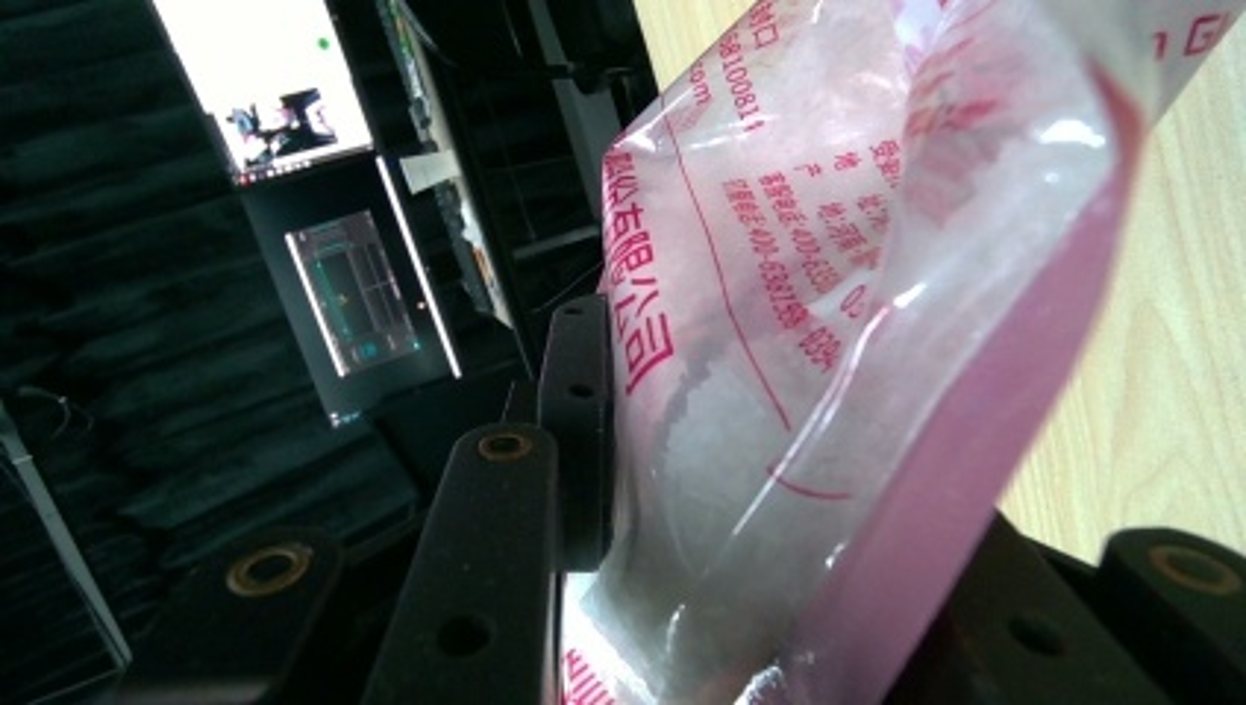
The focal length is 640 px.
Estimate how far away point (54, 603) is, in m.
2.12
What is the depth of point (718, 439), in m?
0.08
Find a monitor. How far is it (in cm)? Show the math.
Pixel: (257, 51)
Endpoints: (197, 97), (339, 49)
Size in pixels = √((339 − 197)² + (97 − 49)²) = 150 px
Actual size ≈ 37.3 cm
Distance = focal length × actual size ÷ size in pixels = 640 × 37.3 ÷ 150 = 159.1 cm
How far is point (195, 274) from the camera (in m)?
2.07
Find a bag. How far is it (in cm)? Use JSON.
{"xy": [777, 462], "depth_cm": 7.3}
